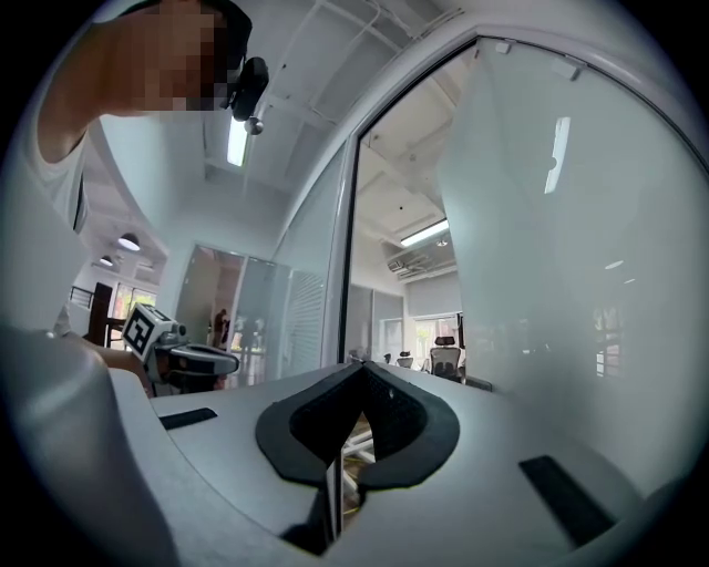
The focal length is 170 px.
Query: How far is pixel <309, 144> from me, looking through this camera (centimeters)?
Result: Approximately 185.7 centimeters.
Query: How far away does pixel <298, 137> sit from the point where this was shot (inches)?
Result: Estimated at 70.1 inches.
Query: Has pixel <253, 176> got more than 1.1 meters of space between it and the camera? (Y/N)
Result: Y
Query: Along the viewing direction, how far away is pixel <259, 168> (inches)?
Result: I'd estimate 86.7 inches.
